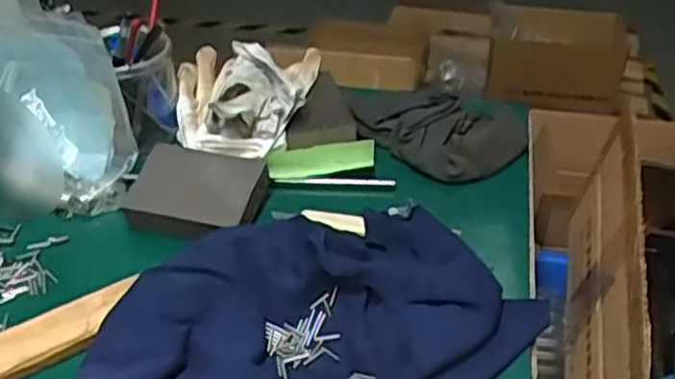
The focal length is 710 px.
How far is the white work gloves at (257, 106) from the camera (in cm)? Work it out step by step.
Edges: (177, 76), (318, 76)
Actual size: about 13.0 cm
Size in pixels = 318 - 177 = 141 px
Depth = focal length * actual size / size in pixels = 710 * 13.0 / 141 = 65.5 cm
